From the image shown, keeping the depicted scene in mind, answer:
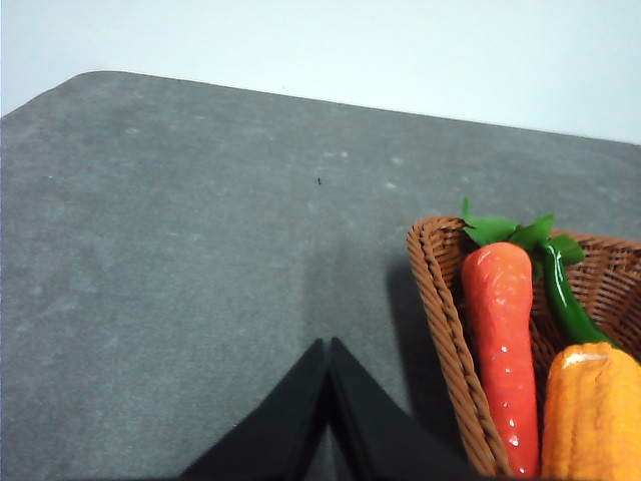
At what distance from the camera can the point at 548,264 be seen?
294 millimetres

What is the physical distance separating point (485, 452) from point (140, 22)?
696 mm

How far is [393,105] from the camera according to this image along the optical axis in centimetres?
72.3

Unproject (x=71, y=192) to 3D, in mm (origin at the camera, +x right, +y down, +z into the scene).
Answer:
(-222, -40, 389)

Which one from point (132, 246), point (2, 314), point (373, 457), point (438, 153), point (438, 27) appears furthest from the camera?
point (438, 27)

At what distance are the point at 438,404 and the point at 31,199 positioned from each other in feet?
1.14

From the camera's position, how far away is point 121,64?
0.68 m

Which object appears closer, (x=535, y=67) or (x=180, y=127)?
(x=180, y=127)

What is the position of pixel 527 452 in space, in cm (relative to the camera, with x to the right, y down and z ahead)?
(8.8, 9.7, 20.8)

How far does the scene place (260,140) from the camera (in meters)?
0.55

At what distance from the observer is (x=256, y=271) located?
1.114 feet

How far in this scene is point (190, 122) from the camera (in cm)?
56.1

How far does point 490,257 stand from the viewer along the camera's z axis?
0.27m

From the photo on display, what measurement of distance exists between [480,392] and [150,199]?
0.32 meters

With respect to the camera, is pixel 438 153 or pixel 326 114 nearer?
pixel 438 153

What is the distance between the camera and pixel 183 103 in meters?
0.61

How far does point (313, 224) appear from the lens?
0.41 metres

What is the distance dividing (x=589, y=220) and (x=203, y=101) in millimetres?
509

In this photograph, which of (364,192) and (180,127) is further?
(180,127)

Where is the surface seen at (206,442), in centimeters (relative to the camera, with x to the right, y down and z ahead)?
(-6.2, 9.9, 22.2)

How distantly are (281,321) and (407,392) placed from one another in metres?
0.09

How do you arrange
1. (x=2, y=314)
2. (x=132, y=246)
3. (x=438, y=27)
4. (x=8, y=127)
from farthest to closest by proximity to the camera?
(x=438, y=27) > (x=8, y=127) > (x=132, y=246) > (x=2, y=314)

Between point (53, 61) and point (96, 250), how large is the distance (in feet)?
1.63
